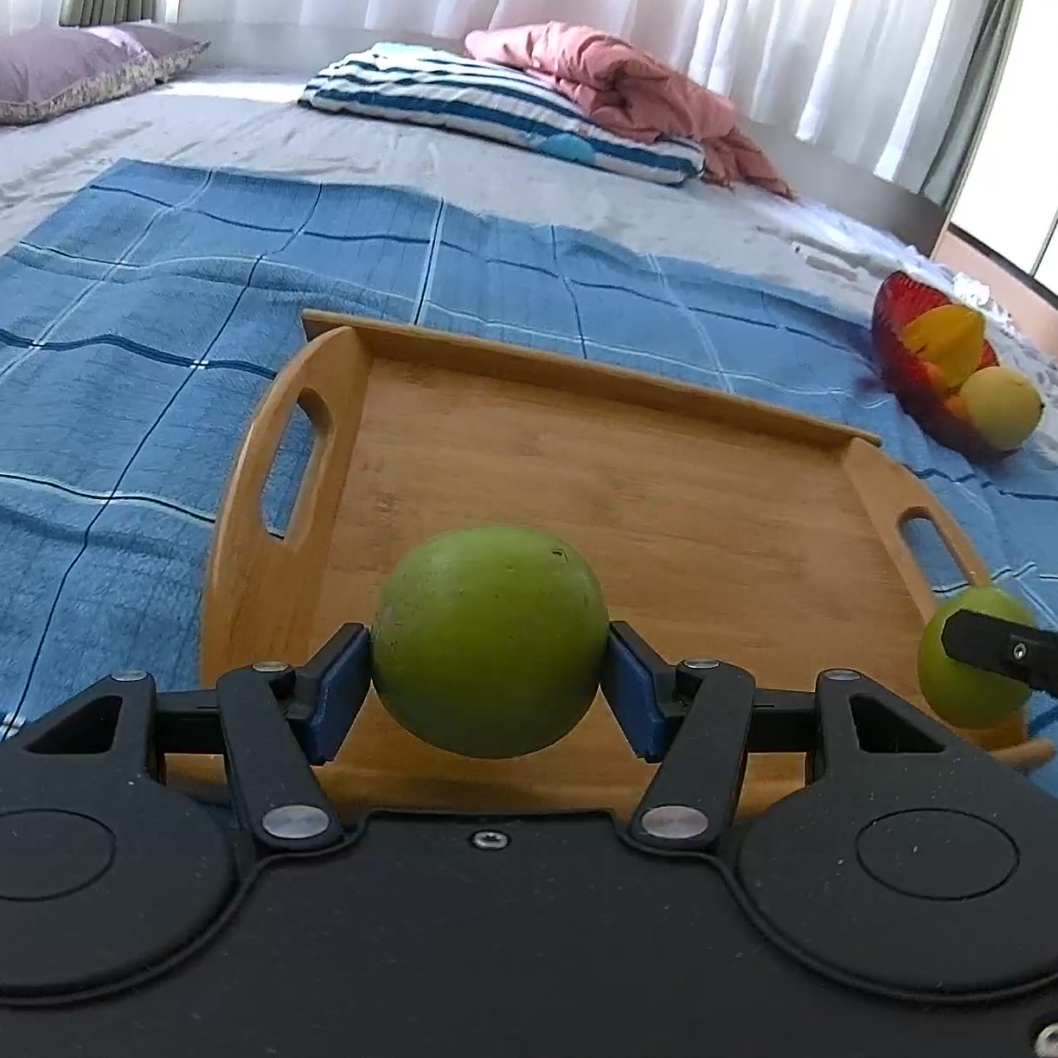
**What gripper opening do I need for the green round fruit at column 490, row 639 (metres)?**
0.050 m.

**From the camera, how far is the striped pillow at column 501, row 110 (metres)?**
0.928 m.

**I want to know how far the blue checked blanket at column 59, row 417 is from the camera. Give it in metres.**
0.253 m.

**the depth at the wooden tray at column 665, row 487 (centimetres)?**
30.9 cm.

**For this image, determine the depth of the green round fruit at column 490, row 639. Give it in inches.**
4.9 in.

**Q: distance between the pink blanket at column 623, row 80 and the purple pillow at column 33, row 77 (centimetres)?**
100.7 cm.

